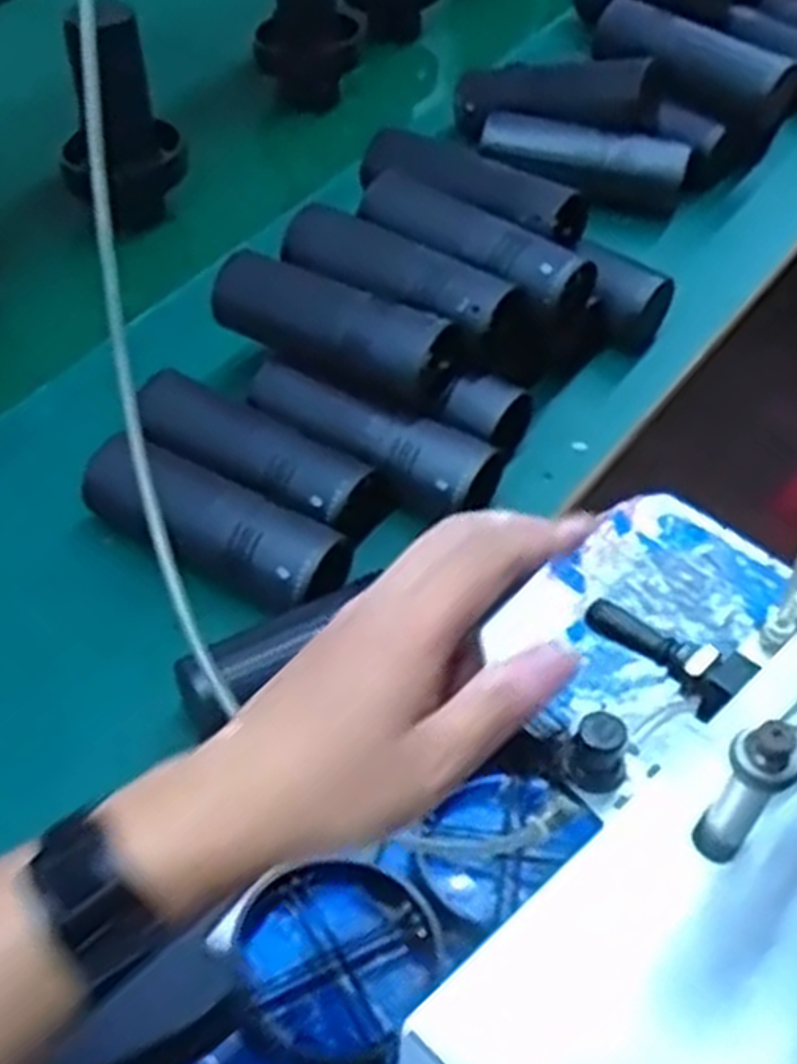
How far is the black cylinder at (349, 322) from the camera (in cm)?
73.3
